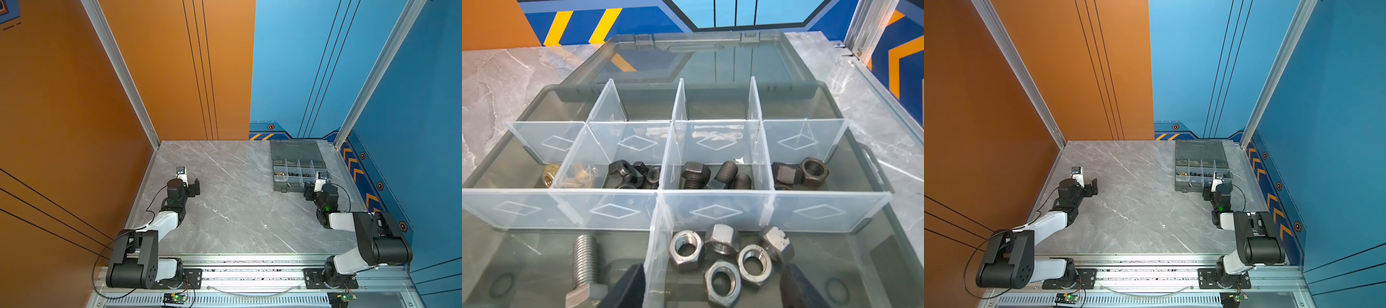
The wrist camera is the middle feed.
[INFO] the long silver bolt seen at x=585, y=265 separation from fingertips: 4.3 in
